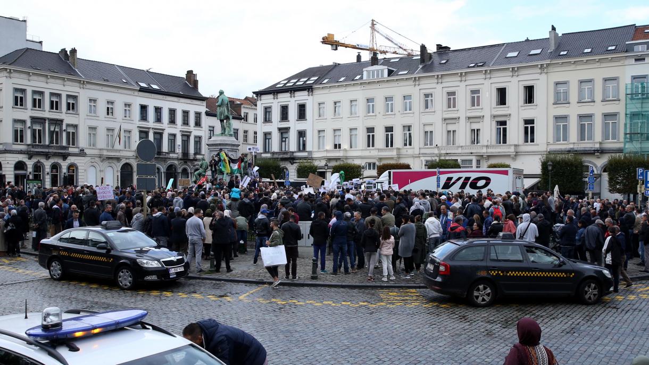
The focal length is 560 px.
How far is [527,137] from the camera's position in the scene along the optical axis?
49750 millimetres

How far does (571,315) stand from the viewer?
11.3 meters

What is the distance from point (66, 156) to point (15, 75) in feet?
29.7

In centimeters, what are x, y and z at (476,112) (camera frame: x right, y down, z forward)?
(1401, -650, 5169)

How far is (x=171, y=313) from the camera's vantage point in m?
11.2

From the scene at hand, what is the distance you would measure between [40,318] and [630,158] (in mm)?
44920

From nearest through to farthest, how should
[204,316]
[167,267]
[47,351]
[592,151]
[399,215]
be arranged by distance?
1. [47,351]
2. [204,316]
3. [167,267]
4. [399,215]
5. [592,151]

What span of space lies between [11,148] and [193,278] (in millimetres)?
46822

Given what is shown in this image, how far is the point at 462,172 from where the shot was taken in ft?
108

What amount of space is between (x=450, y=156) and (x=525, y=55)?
442 inches

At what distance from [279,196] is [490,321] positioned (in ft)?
46.0

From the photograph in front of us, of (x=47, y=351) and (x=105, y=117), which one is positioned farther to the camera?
(x=105, y=117)

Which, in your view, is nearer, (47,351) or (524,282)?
(47,351)

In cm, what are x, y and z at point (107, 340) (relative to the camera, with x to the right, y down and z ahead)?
(-155, 113, 400)

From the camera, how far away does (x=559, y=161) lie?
148ft

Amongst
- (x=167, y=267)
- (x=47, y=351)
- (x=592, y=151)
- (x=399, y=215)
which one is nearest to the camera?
(x=47, y=351)

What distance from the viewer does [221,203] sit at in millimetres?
17500

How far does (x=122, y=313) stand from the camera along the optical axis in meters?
4.44

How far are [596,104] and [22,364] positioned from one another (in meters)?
50.4

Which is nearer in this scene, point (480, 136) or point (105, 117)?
point (480, 136)

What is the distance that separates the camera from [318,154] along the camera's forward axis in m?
60.9

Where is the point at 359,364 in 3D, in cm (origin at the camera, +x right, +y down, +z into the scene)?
(52, 267, 820)

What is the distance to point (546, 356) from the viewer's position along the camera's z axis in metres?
5.07
